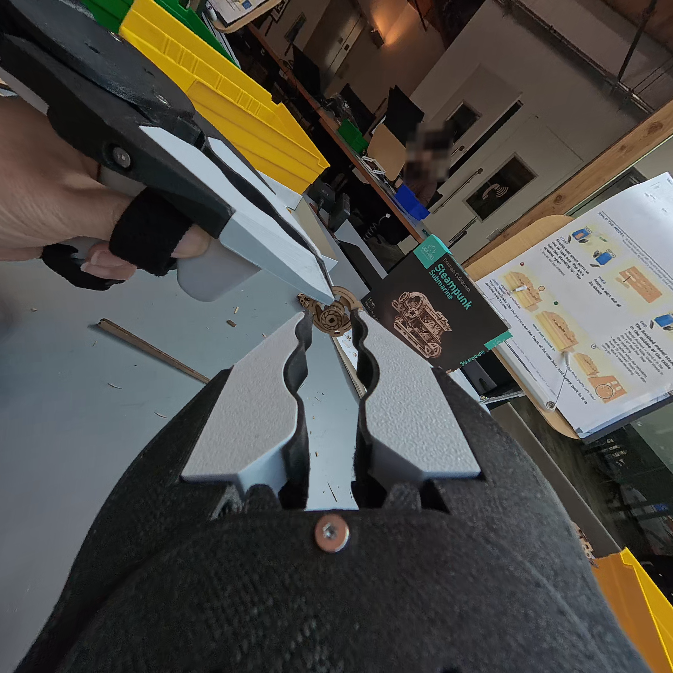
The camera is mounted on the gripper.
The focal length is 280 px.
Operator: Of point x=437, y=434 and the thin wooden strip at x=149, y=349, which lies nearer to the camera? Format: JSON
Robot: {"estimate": "point x=437, y=434"}
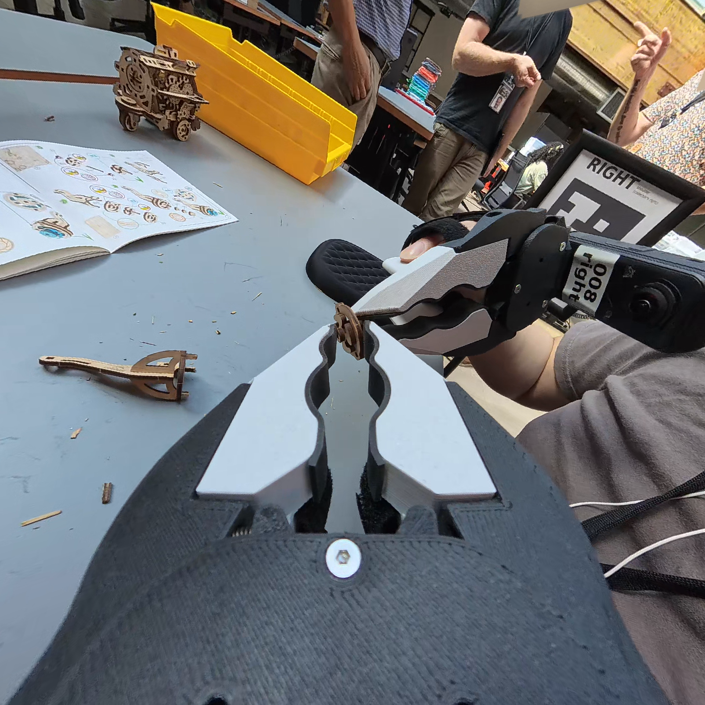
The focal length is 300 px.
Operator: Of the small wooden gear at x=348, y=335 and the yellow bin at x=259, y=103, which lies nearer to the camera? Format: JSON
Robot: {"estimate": "small wooden gear"}
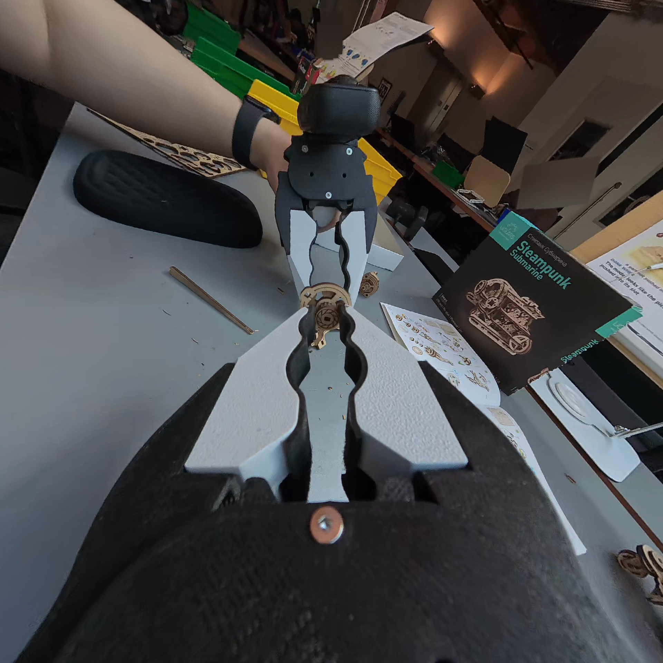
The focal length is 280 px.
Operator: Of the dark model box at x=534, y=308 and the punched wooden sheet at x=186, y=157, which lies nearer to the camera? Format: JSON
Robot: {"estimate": "dark model box"}
